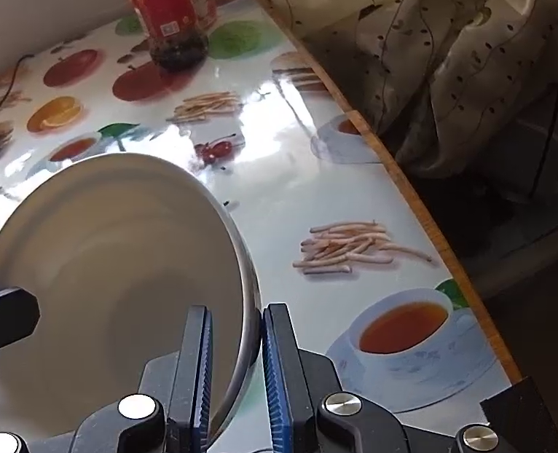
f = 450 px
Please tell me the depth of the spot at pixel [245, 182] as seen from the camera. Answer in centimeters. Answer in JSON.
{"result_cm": 32.6}
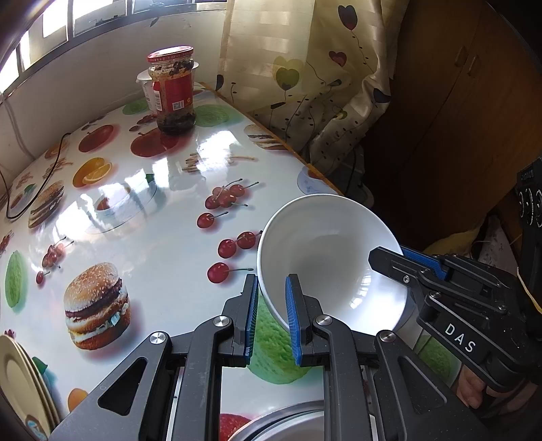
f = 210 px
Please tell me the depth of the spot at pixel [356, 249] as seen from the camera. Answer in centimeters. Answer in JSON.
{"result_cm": 15.9}
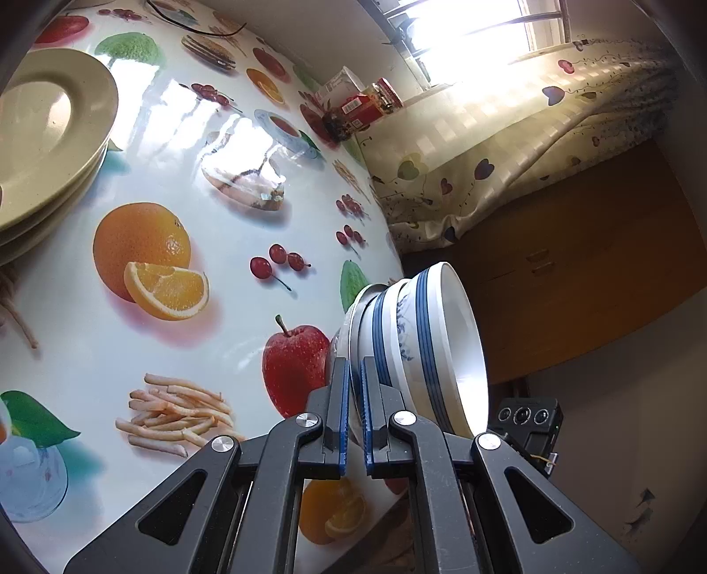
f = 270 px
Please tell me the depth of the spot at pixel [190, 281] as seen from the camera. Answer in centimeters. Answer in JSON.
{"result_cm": 14.2}
